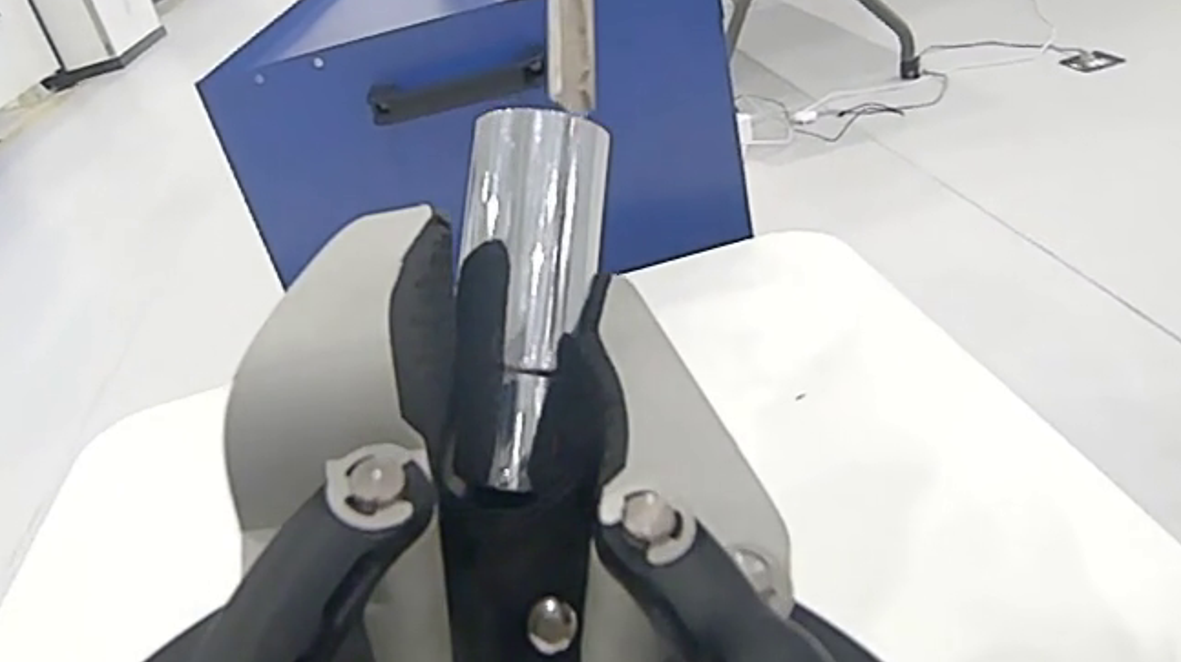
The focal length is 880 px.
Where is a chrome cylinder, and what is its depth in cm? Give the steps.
Location: (537, 175)
Endpoints: (510, 492), (541, 110)
Apparent span = sqrt((541 - 510)**2 + (492 - 110)**2) = 383 px
Physical span ~ 5.0 cm
Depth = focal length * physical span / apparent span = 880 * 5.0 / 383 = 11.5 cm
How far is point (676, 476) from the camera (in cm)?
9.4
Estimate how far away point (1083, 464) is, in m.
0.410
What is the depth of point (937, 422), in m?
0.461
